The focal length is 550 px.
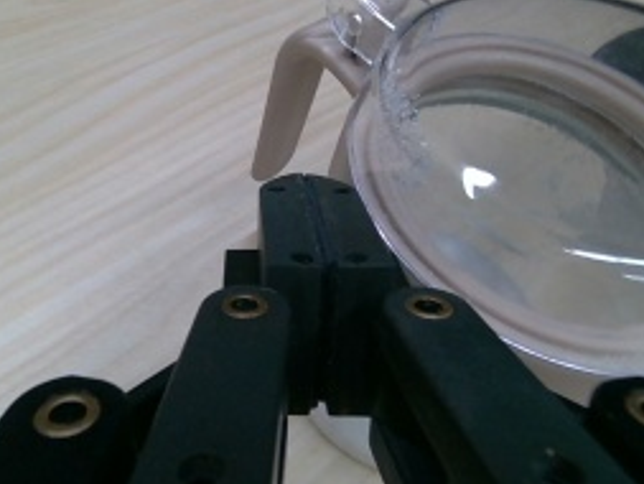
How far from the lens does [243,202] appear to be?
206mm

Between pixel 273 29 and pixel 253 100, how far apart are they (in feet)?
0.17

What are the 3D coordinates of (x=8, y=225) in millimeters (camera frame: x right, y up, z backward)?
(-109, 6, -182)

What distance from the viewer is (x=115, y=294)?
17.6cm

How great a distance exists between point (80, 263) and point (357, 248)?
12.7 cm

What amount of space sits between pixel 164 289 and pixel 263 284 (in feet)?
0.35

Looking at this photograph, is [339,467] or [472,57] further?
[339,467]

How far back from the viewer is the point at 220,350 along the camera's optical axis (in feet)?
0.22

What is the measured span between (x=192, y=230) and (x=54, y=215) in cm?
4.9

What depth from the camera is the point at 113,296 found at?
0.18m

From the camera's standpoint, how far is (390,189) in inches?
4.41

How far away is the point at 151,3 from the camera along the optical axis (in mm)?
257

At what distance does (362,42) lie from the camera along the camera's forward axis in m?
0.12

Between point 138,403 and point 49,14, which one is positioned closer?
point 138,403

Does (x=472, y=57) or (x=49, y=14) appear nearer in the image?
(x=472, y=57)

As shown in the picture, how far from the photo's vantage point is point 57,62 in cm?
22.6

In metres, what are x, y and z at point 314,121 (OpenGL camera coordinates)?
(-0.004, 0.051, -0.234)
